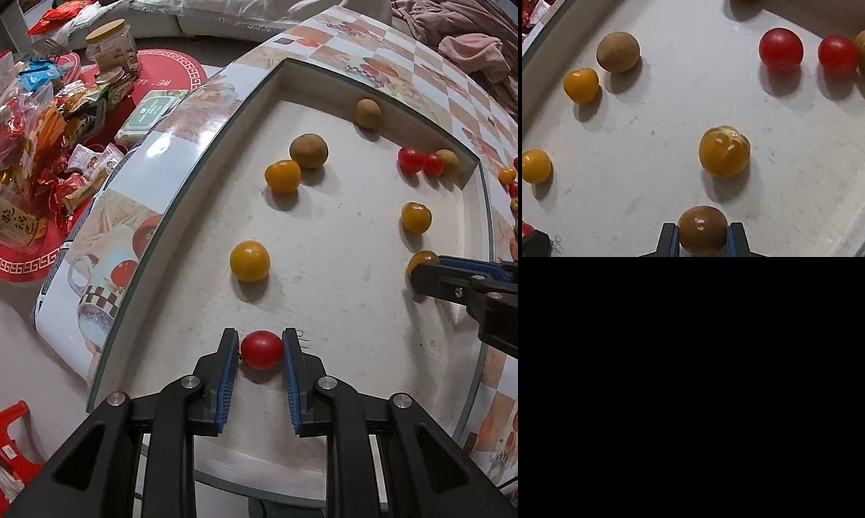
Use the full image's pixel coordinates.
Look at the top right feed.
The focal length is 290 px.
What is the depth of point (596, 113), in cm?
16.4
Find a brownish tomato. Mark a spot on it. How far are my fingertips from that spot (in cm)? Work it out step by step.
Where the fingertips would meet: pixel (702, 240), depth ~ 12.9 cm
Brownish tomato: pixel (702, 228), depth ~ 11.6 cm
Forward = object depth - fingertip depth = 11.6 - 12.9 = -1.3 cm
Right of the fingertips ~ 0.0 cm
Down from the fingertips ~ -0.8 cm
Straight-line distance = sqrt(forward**2 + right**2 + down**2) = sqrt((-1.3)**2 + 0.0**2 + (-0.8)**2) = 1.5 cm
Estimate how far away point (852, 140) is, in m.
0.126
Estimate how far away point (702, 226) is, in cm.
11.6
